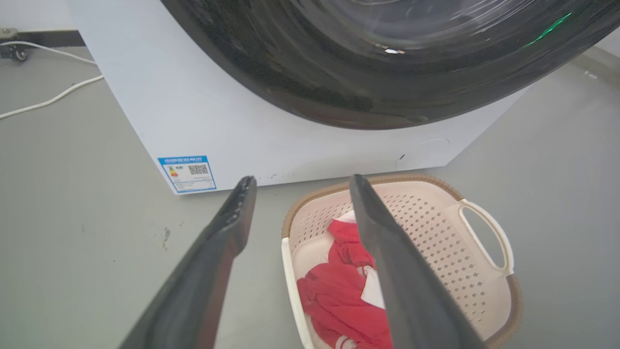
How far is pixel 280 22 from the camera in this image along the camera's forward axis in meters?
0.199

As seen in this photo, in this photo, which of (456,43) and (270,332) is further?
(270,332)

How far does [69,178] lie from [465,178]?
88.8 centimetres

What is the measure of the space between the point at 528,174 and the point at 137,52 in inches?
32.91

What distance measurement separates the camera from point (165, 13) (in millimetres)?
190

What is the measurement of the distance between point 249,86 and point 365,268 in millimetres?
304

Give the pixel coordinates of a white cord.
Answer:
[50, 102]

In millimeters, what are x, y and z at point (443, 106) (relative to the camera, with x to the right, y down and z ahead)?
(167, -74, 291)

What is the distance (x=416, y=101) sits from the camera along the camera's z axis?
0.926 ft

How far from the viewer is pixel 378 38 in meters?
0.246

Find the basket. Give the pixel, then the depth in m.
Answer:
(426, 228), 0.432 m

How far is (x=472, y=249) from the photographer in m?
0.362

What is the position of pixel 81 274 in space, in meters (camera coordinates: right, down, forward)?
(-0.381, 0.181, 0.378)

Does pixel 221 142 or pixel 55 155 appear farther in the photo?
pixel 55 155

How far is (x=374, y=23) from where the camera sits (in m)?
0.244

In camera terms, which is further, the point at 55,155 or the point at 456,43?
the point at 55,155

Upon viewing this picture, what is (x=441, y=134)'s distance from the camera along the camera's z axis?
0.459 metres

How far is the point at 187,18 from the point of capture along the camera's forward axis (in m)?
0.173

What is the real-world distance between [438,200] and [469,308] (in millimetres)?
167
